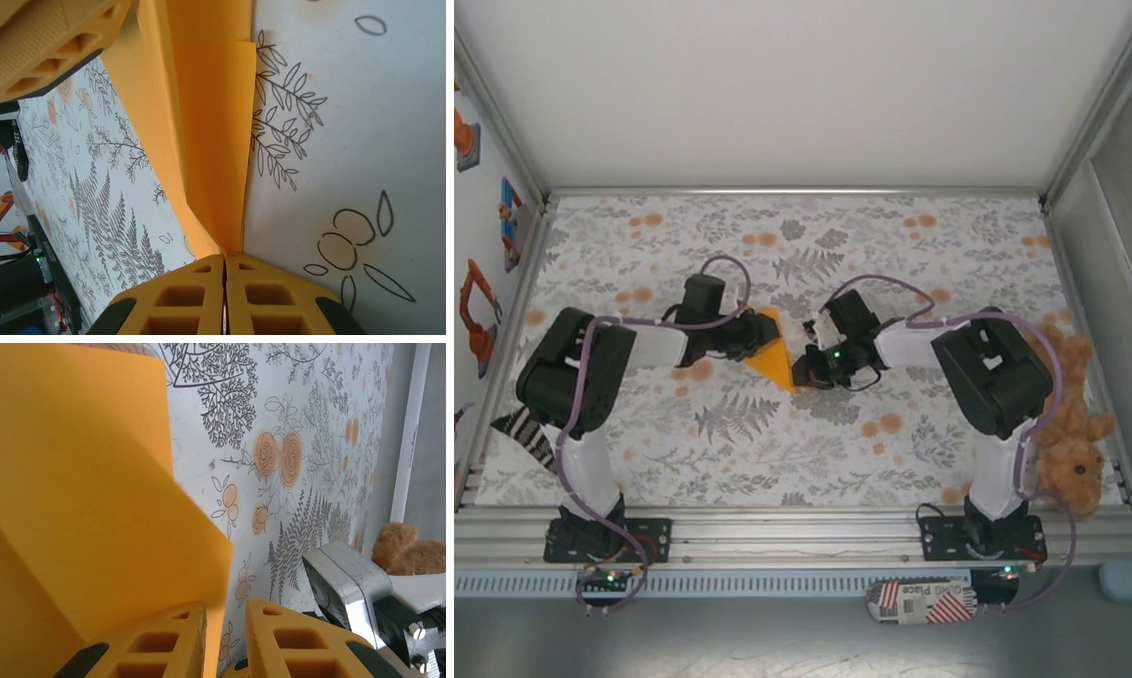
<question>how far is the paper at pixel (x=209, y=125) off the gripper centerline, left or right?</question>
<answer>0.005 metres left.</answer>
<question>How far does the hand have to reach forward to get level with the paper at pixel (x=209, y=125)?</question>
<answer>0.009 metres.</answer>
